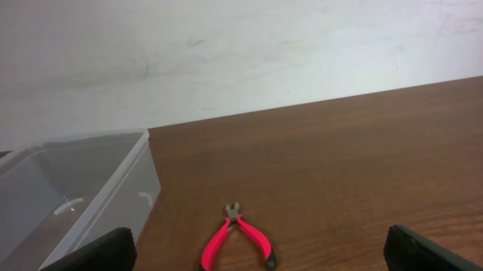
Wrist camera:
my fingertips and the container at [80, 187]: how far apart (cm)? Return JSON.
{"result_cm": 43.0}
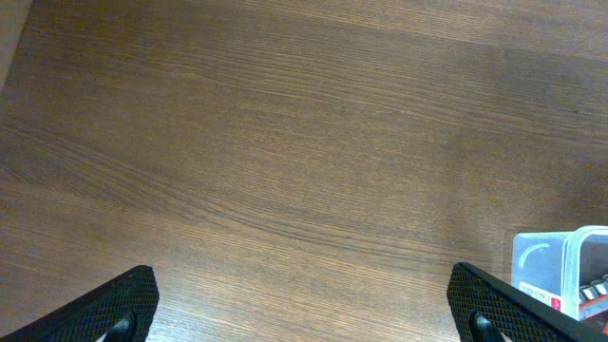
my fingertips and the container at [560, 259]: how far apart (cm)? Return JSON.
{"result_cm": 25.1}
